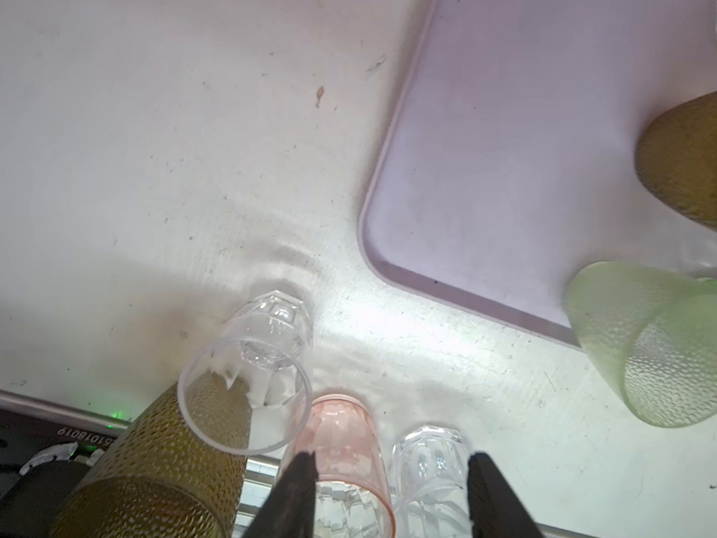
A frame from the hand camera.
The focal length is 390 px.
Is the surface at (106, 159) less than 0.5 m out from the lens?
=> yes
Distance from camera to the surface at (571, 367): does it exceed 0.4 m?
=> no
camera distance: the surface at (676, 347) less than the surface at (663, 244)?
=> yes
camera to the surface at (628, 239) distance pls
Give it in m.
=> around 0.244 m
i need the depth for the surface at (239, 485)
Give it in m.
=> around 0.219 m
Distance, the surface at (628, 239) to the surface at (148, 87), in m?
=> around 0.302 m
How far is the surface at (106, 159) located from the surface at (571, 367), in m?
=> around 0.327 m
